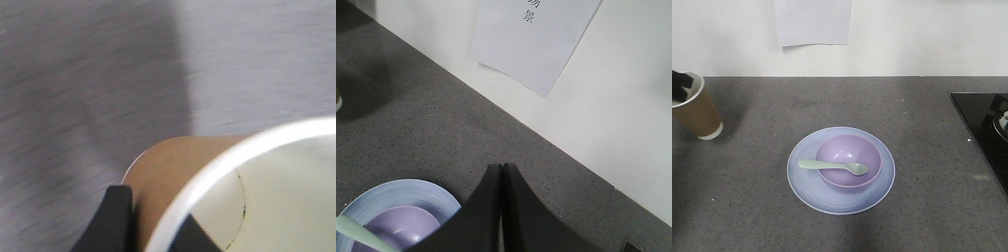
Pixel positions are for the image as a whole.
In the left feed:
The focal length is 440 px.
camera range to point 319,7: 29.3 cm
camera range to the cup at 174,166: 10.8 cm
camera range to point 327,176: 12.9 cm
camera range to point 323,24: 29.2 cm
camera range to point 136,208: 11.1 cm
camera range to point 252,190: 18.7 cm
